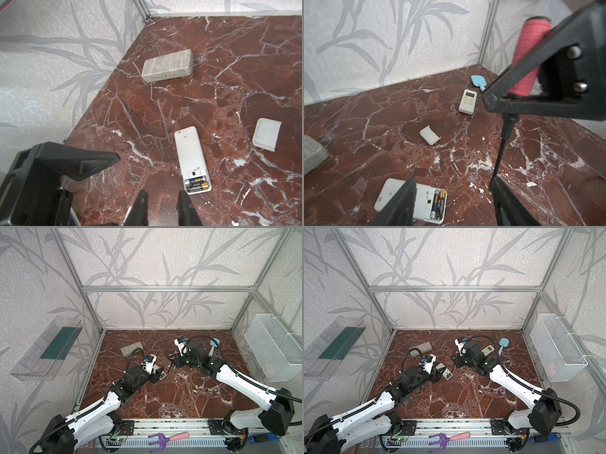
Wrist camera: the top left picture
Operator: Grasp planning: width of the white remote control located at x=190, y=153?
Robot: Approx. 5.4 cm.
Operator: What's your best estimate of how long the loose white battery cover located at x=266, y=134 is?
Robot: Approx. 5.7 cm.
